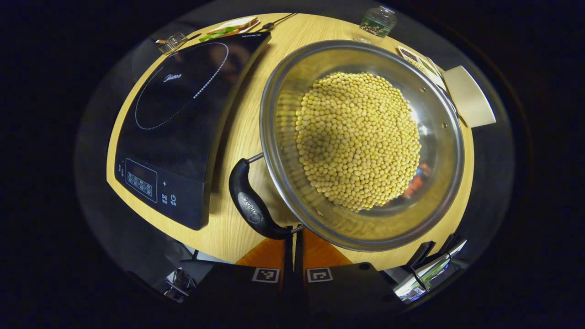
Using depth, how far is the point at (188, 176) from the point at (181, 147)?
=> 3.7 centimetres
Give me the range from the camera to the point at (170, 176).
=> 12.9 centimetres
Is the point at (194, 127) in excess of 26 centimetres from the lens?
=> No
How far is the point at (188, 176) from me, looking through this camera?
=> 13.1 centimetres
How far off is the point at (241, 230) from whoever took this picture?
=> 16.8 centimetres
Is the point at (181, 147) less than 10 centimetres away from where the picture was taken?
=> No
